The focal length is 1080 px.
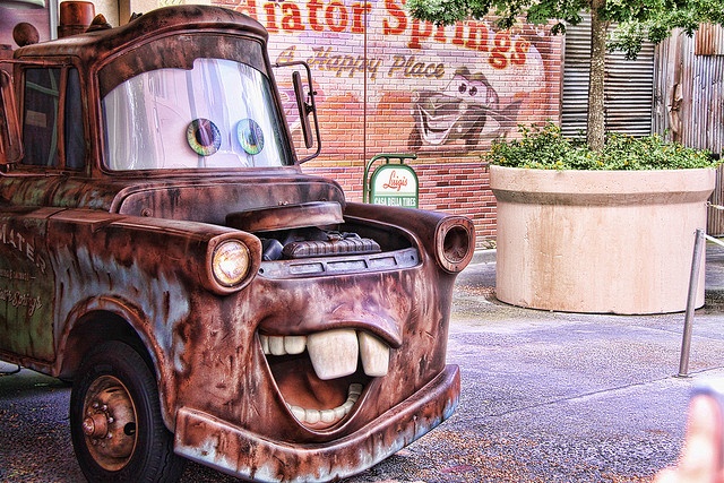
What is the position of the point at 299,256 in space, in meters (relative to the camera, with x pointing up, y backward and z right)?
(-0.07, -4.77, -0.28)

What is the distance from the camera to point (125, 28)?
5.47m

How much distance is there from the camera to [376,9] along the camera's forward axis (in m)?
12.2

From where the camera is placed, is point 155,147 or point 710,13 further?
point 710,13

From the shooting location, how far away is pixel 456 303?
10.1 meters

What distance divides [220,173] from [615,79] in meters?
10.2

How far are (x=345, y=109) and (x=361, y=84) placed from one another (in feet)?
1.17

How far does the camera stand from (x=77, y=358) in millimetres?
5031

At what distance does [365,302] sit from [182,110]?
59.1 inches

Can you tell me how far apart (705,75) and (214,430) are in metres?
12.8

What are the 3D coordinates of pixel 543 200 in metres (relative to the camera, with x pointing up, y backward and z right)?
(0.36, -9.62, 1.62)

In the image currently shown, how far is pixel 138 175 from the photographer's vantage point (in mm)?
5266

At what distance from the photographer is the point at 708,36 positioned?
15305 millimetres

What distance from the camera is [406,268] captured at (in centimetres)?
499

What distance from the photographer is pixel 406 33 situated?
1242 centimetres

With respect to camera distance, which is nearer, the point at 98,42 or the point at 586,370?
the point at 98,42

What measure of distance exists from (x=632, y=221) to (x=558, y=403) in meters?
3.39

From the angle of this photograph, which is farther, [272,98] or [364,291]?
[272,98]

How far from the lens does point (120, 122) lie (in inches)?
211

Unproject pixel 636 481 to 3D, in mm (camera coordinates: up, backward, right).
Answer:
(-1139, -5109, 1303)

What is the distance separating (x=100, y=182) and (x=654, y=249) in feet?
18.8

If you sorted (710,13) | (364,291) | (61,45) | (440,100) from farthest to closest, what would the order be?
1. (440,100)
2. (710,13)
3. (61,45)
4. (364,291)

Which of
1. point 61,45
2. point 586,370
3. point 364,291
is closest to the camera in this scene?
point 364,291
